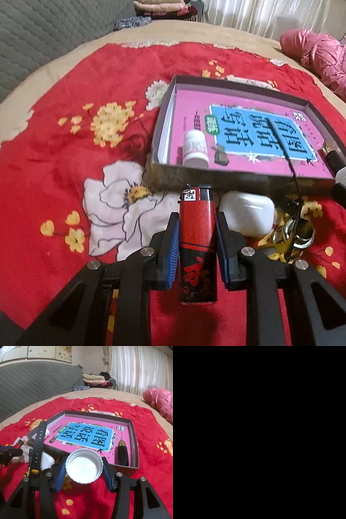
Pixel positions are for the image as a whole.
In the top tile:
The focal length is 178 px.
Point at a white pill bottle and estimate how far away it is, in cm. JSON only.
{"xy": [196, 149], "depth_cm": 17.6}
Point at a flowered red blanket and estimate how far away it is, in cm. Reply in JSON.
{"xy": [55, 157], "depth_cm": 17.3}
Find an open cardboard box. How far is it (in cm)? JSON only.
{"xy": [229, 179], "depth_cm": 16.8}
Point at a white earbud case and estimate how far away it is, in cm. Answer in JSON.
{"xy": [247, 211], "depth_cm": 16.6}
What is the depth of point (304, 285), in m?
0.049
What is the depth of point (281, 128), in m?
0.276
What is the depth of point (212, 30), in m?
0.944
